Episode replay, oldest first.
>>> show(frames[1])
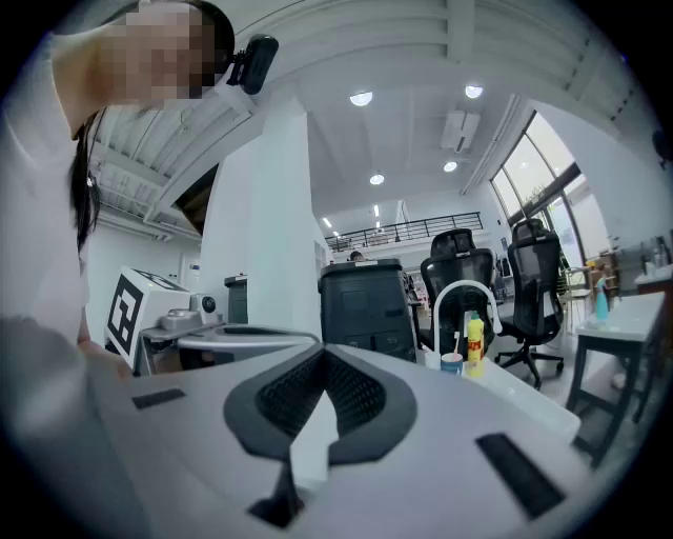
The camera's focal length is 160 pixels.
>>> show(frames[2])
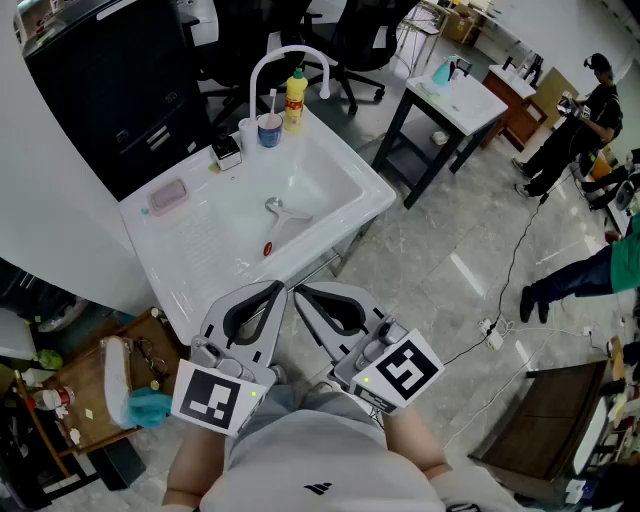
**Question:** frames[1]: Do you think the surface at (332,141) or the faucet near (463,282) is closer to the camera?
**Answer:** faucet near (463,282)

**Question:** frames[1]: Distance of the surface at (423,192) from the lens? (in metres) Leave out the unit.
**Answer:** 4.9

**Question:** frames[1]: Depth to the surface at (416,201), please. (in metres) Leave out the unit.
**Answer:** 4.9

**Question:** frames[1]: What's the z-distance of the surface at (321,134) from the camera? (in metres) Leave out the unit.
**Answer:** 3.4

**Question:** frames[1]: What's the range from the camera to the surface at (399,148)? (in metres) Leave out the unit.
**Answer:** 3.7

